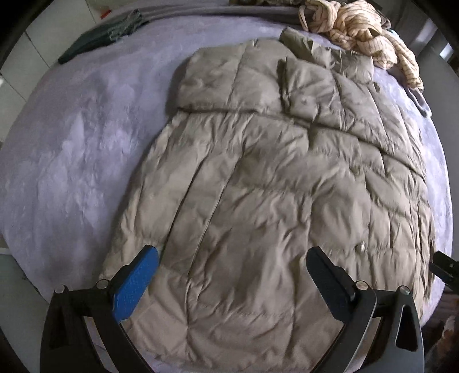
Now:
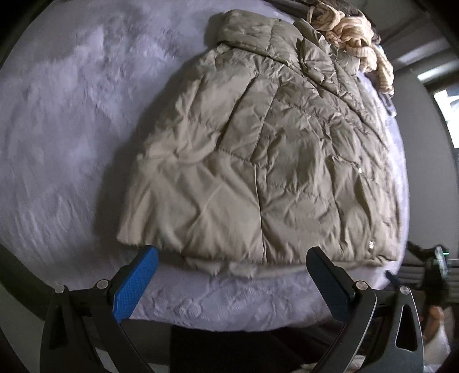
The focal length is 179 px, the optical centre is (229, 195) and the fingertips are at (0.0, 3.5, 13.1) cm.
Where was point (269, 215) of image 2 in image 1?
[194, 330]
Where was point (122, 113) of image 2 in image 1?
[99, 219]
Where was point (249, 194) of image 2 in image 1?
[178, 311]
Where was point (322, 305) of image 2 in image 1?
out of view
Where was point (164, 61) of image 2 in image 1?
[127, 153]
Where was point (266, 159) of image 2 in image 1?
[203, 275]
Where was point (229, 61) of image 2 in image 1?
[178, 142]
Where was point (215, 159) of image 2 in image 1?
[154, 276]
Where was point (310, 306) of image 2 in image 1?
out of view
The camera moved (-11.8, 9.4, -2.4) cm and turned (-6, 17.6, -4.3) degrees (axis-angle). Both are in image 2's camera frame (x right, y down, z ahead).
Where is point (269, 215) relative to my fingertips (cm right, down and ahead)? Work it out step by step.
Match in image 1: (194, 330)
Lens distortion: too large to triangulate
Depth by eye: about 14.9 cm
Right of the camera = (x - centre x) * depth / focal length = (269 - 229) * 14.9 / 179 = 3.3 cm
Down from the camera = (y - centre y) * depth / focal length = (215 - 195) * 14.9 / 179 = 1.7 cm
From the fingertips = (right, down, depth) - fingertips = (3.3, 1.7, 14.9) - (0.0, 3.5, 13.1) = (3.3, -1.8, 1.8) cm
Would the fingertips close on that exact spot? no
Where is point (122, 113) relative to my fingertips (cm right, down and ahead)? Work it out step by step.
Match in image 1: (99, 219)
Lens distortion: too large to triangulate
Depth by eye: about 15.2 cm
Right of the camera: about -11.6 cm
Down from the camera: about -8.8 cm
From the fingertips = (right, down, depth) - fingertips = (-11.6, -8.8, 15.2) - (0.0, 3.5, 13.1) = (-11.6, -12.3, 2.1) cm
Would the fingertips close on that exact spot? no
